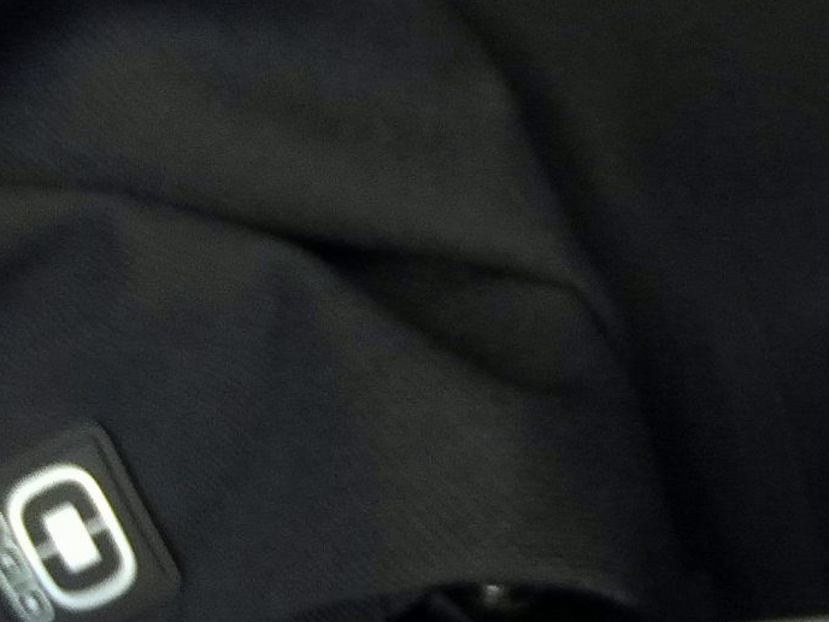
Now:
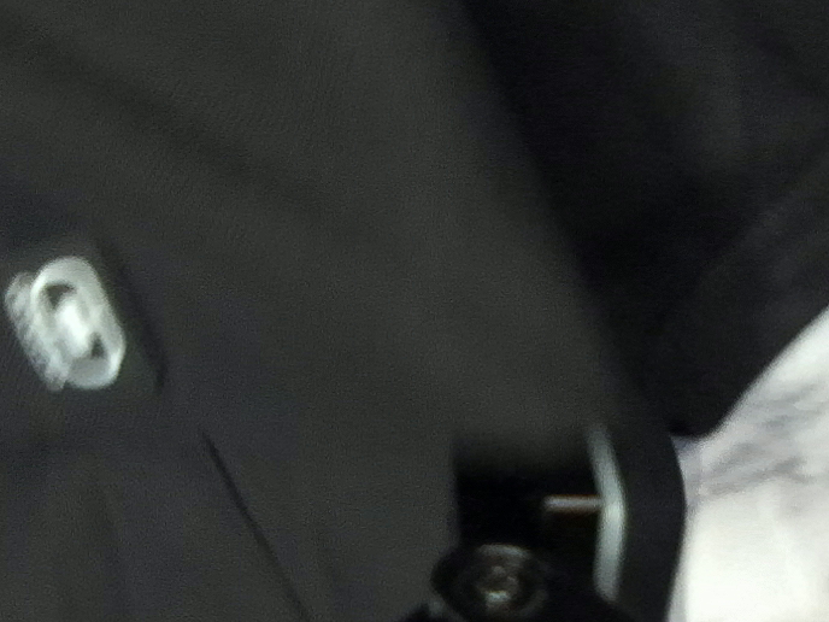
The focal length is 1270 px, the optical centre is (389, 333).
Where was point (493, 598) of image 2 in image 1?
on the gripper
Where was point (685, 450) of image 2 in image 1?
out of view
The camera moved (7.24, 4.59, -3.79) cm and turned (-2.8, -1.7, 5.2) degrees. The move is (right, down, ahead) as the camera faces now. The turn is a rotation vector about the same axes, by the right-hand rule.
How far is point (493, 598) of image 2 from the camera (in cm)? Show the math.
In image 1: it moves with the camera, so can't triangulate
Depth by eye: about 10.4 cm
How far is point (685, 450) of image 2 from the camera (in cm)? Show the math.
In image 1: out of view, so can't triangulate
Depth by eye: about 28.5 cm
